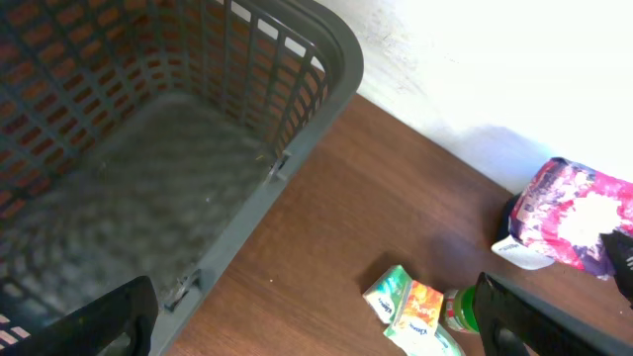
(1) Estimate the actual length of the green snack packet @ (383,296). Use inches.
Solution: 2.8 in
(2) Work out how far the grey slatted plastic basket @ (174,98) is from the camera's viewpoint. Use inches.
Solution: 19.8 in
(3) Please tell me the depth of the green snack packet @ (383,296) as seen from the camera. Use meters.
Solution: 0.473 m
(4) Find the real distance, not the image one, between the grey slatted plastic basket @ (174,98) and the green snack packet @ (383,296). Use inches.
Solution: 17.3 in
